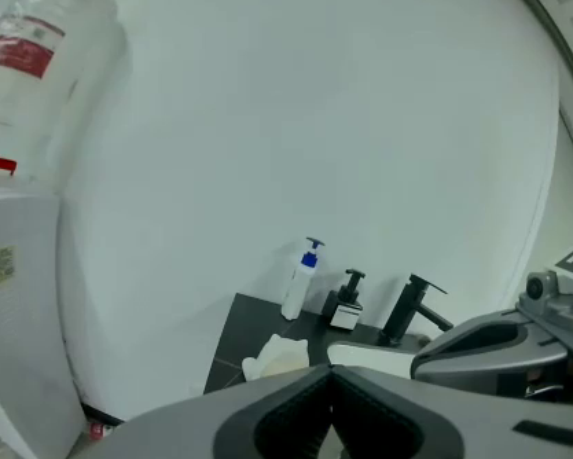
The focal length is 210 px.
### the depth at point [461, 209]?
476 millimetres

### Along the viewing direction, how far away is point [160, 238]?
438 millimetres

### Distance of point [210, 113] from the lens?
420 millimetres

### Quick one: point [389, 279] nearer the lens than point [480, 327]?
nope

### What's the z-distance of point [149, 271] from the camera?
443 millimetres

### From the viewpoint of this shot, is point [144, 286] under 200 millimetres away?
nope

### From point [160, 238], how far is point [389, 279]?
557 millimetres

